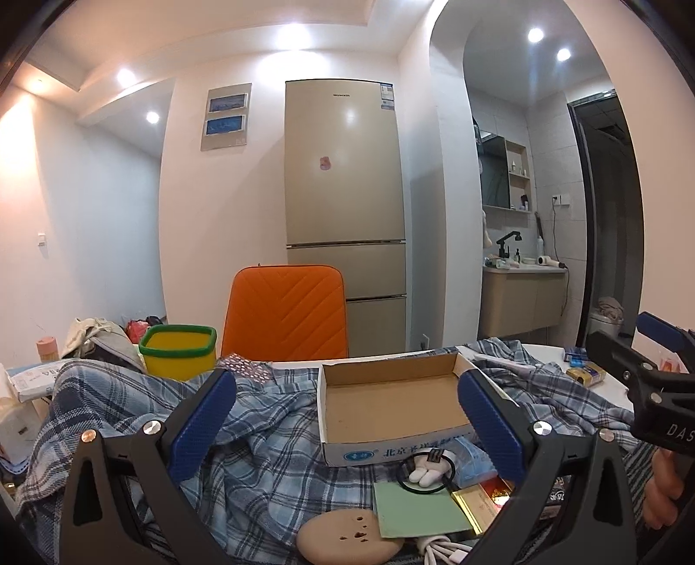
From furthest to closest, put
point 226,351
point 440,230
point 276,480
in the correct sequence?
point 440,230
point 226,351
point 276,480

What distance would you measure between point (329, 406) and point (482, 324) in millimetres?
1432

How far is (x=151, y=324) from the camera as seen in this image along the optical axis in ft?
7.687

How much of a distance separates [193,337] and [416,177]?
5.107 feet

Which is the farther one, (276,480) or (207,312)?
(207,312)

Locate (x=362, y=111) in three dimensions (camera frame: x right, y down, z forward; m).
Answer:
(0.071, -0.838, 1.029)

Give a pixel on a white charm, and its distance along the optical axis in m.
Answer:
[428,472], 0.212 m

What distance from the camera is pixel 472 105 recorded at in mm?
1587

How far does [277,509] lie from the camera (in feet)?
0.600

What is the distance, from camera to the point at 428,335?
1550 millimetres

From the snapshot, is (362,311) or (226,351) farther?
(362,311)

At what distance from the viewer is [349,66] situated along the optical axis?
141.2 cm

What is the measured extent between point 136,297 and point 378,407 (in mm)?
3381

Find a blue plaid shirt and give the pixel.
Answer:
(269, 435)

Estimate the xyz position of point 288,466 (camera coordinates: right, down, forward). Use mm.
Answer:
(-66, 194, 247)

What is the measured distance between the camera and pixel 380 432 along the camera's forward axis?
0.303 meters

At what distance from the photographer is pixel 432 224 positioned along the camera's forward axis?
141.5 cm

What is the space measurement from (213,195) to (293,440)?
63.97 inches

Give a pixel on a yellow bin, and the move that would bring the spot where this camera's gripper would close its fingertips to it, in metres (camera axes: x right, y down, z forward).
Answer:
[178, 352], offset (-0.262, 0.058, 0.218)

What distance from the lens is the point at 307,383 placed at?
43.2 cm
